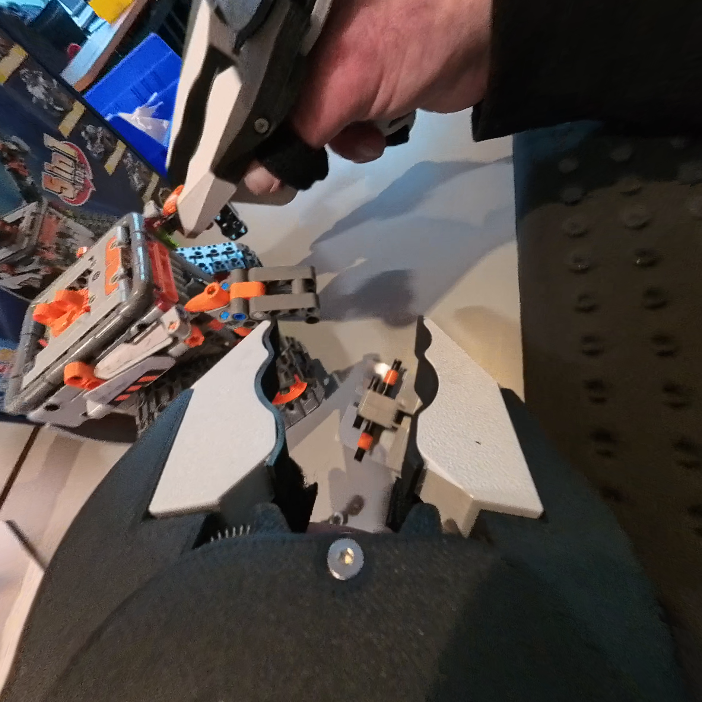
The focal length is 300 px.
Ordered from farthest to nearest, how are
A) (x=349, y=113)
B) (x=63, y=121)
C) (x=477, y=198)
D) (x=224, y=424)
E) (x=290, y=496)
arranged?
(x=63, y=121), (x=477, y=198), (x=290, y=496), (x=349, y=113), (x=224, y=424)

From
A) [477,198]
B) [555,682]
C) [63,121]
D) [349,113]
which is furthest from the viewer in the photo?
[63,121]

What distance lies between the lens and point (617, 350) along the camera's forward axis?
0.13 meters

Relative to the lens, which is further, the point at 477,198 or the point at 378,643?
the point at 477,198

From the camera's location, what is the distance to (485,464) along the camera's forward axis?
6.9 cm

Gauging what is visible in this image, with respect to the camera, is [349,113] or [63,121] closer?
[349,113]

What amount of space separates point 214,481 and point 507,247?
0.20m

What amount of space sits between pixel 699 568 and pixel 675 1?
7.86 inches

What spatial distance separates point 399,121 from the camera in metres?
0.17

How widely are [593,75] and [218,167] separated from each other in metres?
0.17

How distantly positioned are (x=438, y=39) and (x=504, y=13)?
2.8 centimetres

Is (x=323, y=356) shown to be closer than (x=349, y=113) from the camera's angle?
No

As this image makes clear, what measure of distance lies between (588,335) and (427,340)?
0.262 feet

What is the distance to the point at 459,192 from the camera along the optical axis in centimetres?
22.3

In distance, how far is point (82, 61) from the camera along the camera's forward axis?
1.70 m

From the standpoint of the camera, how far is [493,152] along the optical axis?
0.734ft

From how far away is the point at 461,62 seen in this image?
0.13 meters

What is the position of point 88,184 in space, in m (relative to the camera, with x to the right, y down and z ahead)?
(-0.275, -0.175, 0.312)

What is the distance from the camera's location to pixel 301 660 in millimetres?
39

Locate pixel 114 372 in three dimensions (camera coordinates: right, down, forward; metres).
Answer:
(-0.107, 0.010, 0.134)

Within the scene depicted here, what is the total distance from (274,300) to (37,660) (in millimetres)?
114

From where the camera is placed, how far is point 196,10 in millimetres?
146

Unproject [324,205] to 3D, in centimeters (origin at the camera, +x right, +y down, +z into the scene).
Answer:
(-2.5, -13.8, 28.4)
